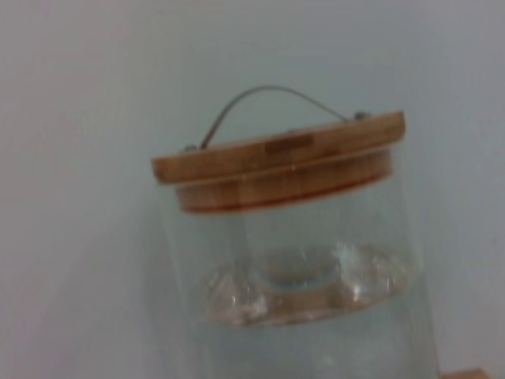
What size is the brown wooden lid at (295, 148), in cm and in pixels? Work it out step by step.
True span ≈ 13.6 cm
Opposite edges: (154, 173), (404, 129)
Apparent span = √((404 − 154)² + (173 − 129)²) = 254 px
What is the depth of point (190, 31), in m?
0.389
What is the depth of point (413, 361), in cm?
42.8
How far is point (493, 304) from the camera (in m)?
0.492
